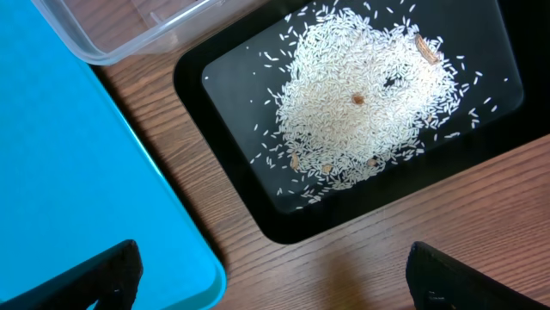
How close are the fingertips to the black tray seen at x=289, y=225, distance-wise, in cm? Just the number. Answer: 19.6
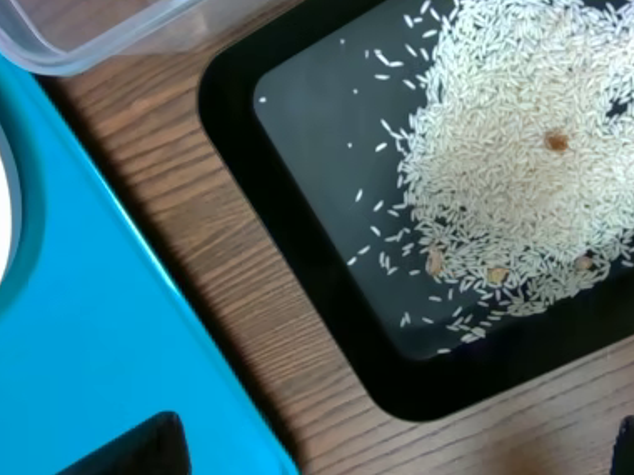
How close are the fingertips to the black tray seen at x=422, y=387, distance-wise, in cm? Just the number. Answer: 19.5
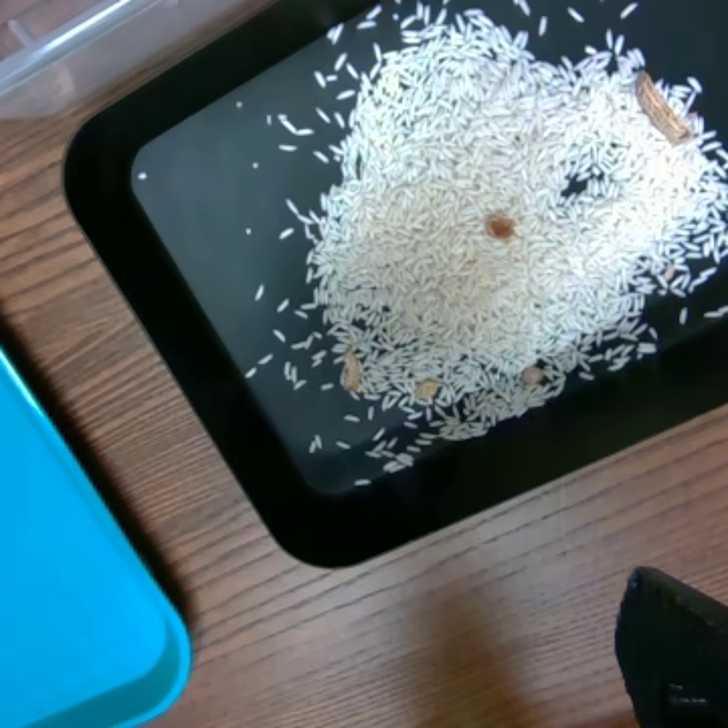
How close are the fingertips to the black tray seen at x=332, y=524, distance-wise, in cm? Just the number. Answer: 19.5
